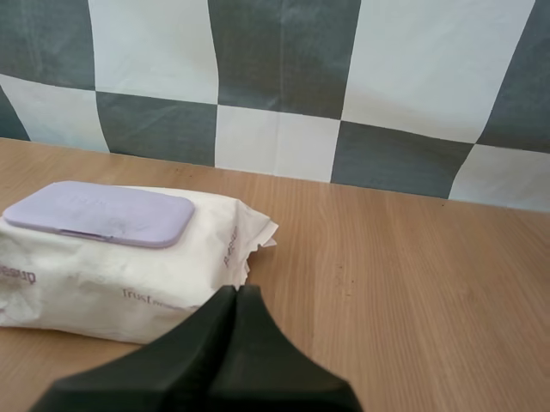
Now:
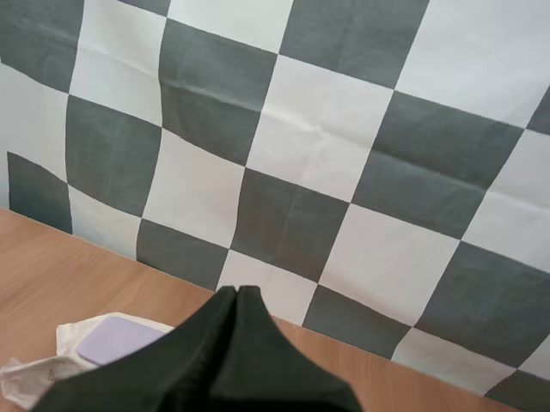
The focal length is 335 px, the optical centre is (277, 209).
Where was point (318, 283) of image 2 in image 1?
[341, 120]
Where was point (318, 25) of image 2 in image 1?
out of view
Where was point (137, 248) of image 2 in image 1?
[104, 135]
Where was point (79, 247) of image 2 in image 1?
[33, 151]
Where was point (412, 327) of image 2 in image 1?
[474, 144]
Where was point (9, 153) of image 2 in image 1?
out of view
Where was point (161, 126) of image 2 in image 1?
out of view
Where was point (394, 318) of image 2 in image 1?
[448, 139]
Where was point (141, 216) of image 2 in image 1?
[94, 89]
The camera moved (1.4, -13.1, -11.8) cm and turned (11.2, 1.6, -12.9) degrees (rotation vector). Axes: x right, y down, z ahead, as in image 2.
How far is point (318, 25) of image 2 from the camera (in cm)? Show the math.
Match in image 1: out of view, so can't triangulate
Depth ≈ 40.4 cm
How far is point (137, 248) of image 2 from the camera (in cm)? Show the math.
Match in image 1: (104, 135)
Lens distortion: small
With the camera's turn undone = (104, 135) rotated by (-11.2, -1.6, 12.9) degrees = (112, 164)
Parallax in y = 164 - 248 = -84 px
Pixels from centre = 164 - 209 = -45 px
Depth = (focal length * move down - pixels from centre * move ahead) / parallax = (335 * (-13.1) - (-45) * (-11.8)) / (-84) = (-4388.5 - 531) / (-84) = -4919.5 / (-84) = 58.6 cm
